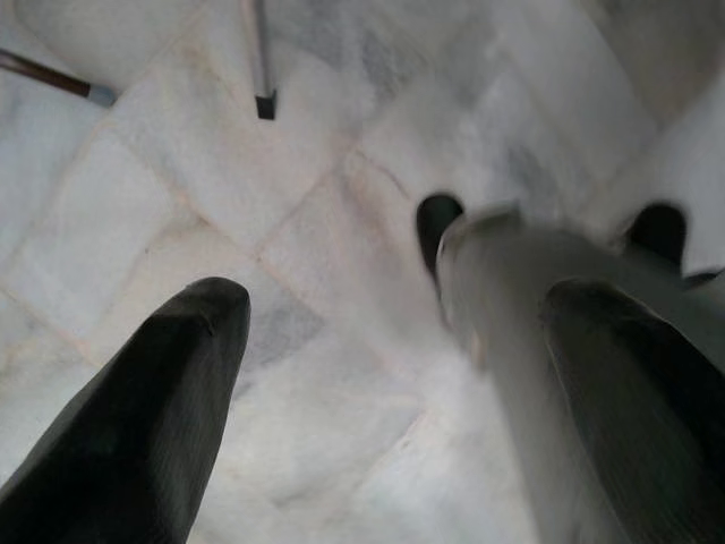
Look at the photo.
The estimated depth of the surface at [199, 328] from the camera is 7.4 cm.
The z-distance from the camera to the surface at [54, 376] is 63.8 cm.
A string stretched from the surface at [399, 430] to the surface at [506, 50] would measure 53.0 cm.
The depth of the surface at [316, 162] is 60.8 cm.
